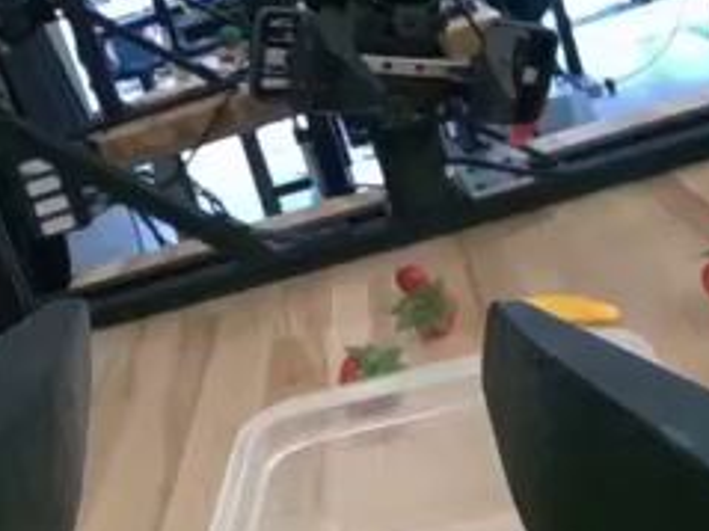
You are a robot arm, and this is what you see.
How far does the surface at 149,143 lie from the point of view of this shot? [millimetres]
approx. 1776 mm
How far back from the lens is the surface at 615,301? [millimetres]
approx. 587 mm
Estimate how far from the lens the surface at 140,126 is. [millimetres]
approx. 1797 mm
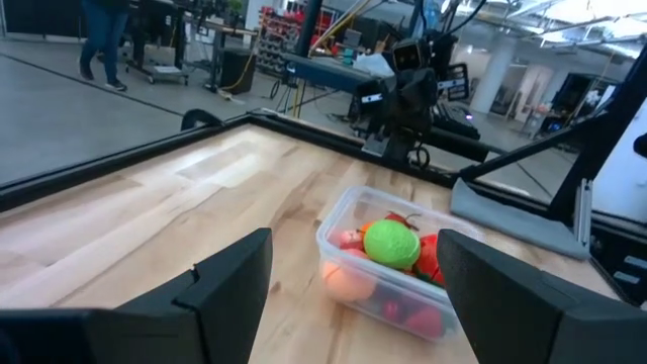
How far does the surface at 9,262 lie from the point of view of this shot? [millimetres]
approx. 277 mm
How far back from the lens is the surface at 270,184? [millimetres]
approx. 490 mm
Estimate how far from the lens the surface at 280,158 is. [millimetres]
approx. 578 mm
